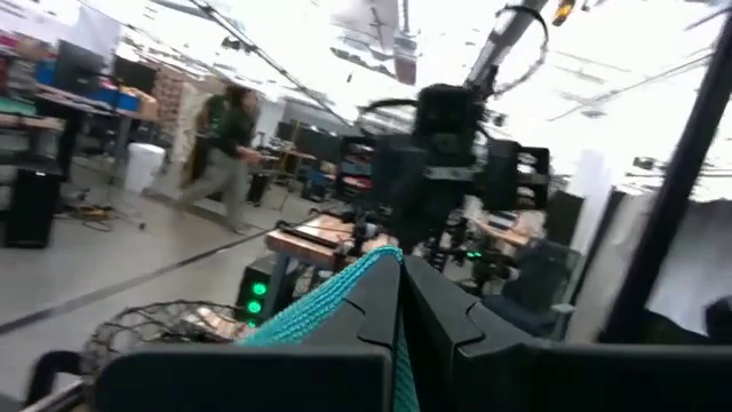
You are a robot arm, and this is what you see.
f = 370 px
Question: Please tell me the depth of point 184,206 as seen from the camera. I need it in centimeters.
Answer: It's 498.6 cm away.

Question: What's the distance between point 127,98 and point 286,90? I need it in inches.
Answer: ~81.9 in

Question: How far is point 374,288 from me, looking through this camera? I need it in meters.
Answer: Depth: 0.080 m.

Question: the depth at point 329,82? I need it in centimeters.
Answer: Close to 556.0 cm.

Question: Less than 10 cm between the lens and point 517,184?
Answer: No.

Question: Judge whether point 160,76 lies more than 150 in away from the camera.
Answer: Yes.

